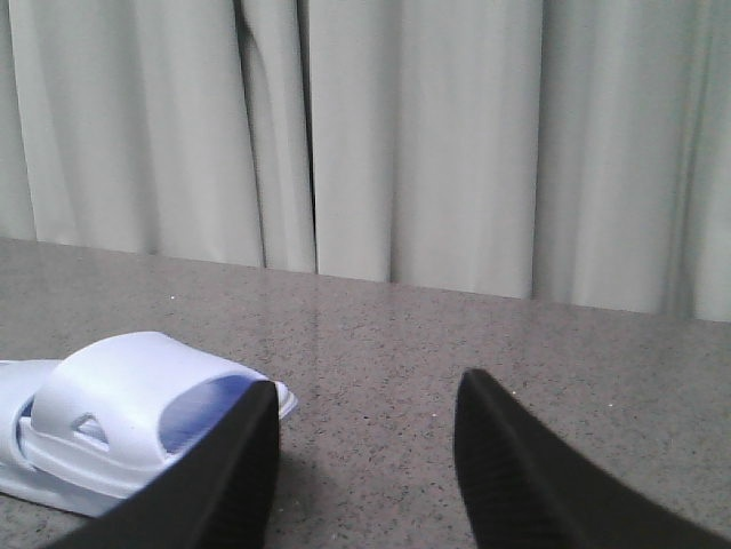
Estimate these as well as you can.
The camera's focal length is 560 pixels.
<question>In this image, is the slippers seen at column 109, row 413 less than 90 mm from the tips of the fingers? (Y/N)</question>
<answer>N.</answer>
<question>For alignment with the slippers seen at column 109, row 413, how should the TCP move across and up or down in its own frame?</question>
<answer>Left: 125 mm, then down: 93 mm.</answer>
